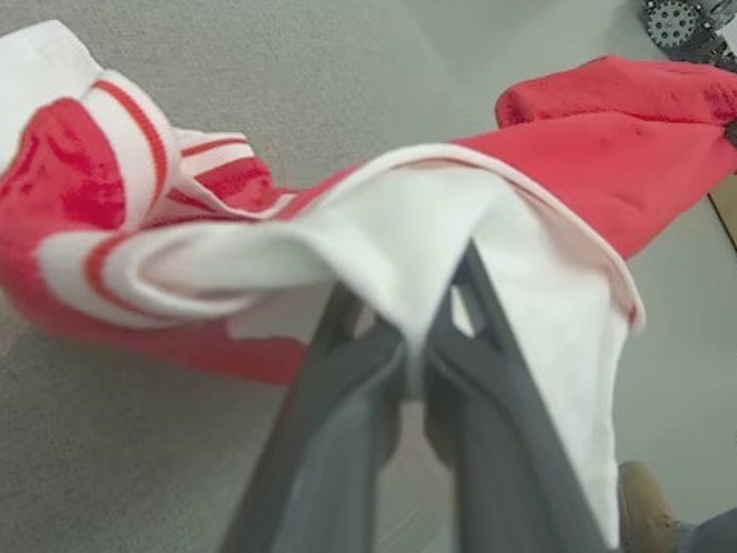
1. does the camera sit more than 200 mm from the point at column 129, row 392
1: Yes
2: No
1
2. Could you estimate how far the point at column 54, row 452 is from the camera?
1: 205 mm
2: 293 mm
2
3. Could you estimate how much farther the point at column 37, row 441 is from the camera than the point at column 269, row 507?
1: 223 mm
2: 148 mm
1
